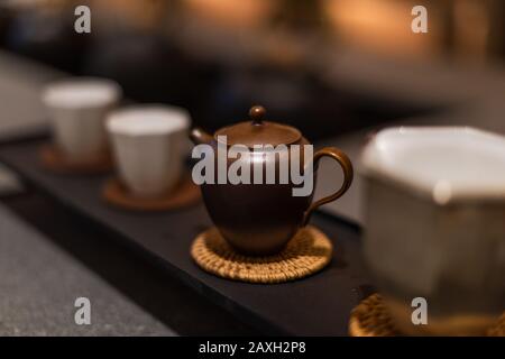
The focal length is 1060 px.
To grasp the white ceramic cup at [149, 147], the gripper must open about sixty-two millimetres.
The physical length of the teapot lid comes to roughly fifty-eight millimetres.
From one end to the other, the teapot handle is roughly fifty-seven millimetres.
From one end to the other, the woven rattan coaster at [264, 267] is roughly ninety-eight millimetres.
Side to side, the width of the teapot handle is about twenty-nine millimetres.
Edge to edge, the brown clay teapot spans one hundred one millimetres.
